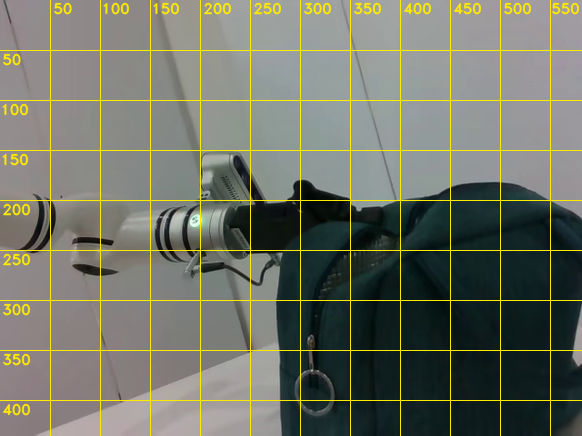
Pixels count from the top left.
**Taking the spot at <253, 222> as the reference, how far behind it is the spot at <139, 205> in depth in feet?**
Roughly 3.0 feet

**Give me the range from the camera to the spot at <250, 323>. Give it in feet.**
Roughly 4.9 feet

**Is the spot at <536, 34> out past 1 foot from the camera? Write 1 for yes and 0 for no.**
1

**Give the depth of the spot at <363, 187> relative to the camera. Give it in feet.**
Roughly 2.9 feet

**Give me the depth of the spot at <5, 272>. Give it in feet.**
Roughly 4.5 feet

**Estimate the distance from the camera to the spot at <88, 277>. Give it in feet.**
Roughly 4.7 feet

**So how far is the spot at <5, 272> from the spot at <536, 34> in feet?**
Roughly 4.3 feet

